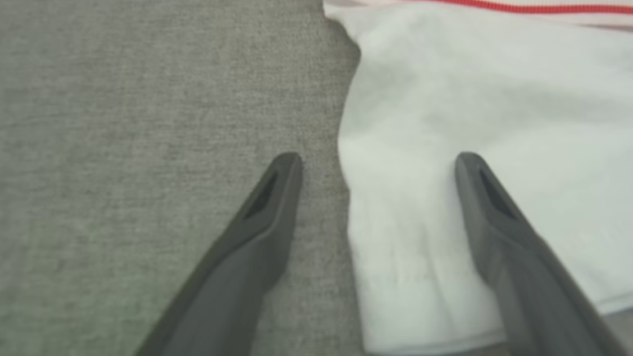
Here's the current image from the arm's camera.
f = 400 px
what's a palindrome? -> it's a word or phrase that reads the same forwards and backwards, like "level".
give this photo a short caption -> gripper fingers over white cloth
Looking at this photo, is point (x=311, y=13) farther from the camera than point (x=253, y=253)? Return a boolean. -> true
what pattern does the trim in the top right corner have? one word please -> striped
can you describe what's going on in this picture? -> a white piece of fabric lies on a grey woven surface, with a strip of red and white trim at the top right. two dark grey gripper fingers reach in from the bottom, one over the bare grey surface and the other over the white cloth.
